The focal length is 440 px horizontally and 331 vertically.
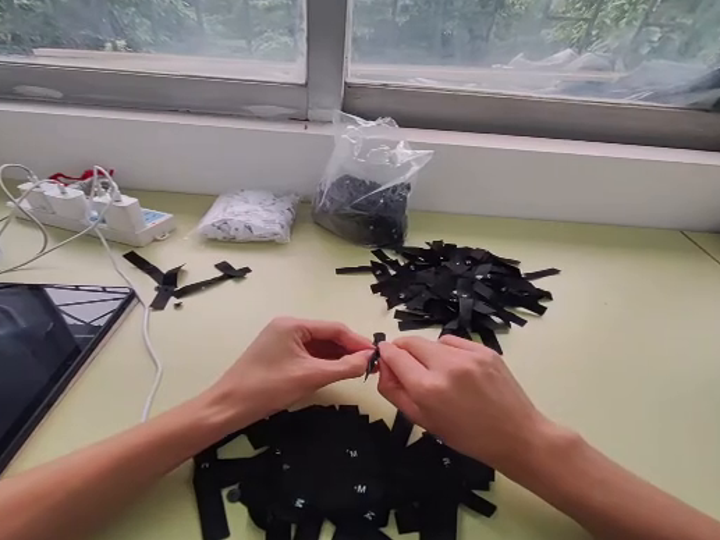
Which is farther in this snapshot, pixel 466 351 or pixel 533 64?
pixel 533 64

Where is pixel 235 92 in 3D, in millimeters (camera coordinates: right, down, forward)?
(-182, -344, 621)

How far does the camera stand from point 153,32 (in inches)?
155.80

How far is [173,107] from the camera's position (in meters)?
0.64

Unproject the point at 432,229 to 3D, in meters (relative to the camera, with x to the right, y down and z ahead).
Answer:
(0.118, -0.088, 0.699)

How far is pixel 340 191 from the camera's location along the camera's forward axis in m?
0.51

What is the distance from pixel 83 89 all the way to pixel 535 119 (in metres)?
0.70

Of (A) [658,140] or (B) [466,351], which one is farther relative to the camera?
(A) [658,140]

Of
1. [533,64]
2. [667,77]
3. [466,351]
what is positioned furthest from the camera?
[533,64]

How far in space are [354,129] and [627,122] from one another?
1.665ft

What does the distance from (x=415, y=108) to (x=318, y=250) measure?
377mm

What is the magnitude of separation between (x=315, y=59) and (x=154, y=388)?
1.819ft

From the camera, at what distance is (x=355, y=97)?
0.66 meters

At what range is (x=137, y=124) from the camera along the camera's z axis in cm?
71.1

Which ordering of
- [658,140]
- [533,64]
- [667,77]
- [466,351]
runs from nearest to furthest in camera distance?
[466,351], [667,77], [658,140], [533,64]

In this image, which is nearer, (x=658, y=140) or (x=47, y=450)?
(x=47, y=450)

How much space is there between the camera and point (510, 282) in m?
0.51

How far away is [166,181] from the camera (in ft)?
2.42

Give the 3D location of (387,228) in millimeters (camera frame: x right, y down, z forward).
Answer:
(36, -71, 558)

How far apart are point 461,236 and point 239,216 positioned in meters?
0.34

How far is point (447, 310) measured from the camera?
465 millimetres

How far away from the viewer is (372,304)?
1.565 ft

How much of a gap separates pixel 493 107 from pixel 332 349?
0.61m
